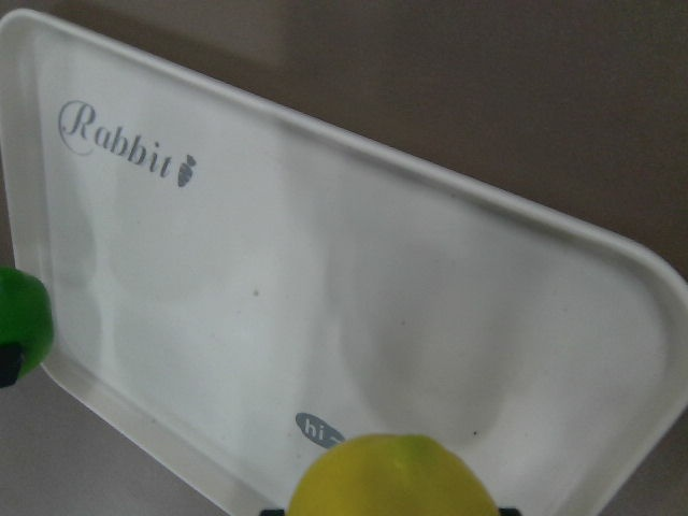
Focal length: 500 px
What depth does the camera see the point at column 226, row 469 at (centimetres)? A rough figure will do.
I'd estimate 28 centimetres.

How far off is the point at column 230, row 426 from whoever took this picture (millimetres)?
263 millimetres.

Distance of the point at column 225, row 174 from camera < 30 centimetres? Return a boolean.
True

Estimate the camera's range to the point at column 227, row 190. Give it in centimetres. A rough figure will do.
I'd say 21 centimetres.

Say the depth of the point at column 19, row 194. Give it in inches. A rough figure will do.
Around 11 inches.

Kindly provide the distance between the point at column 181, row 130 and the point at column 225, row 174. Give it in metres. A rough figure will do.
Best guess: 0.03 metres.

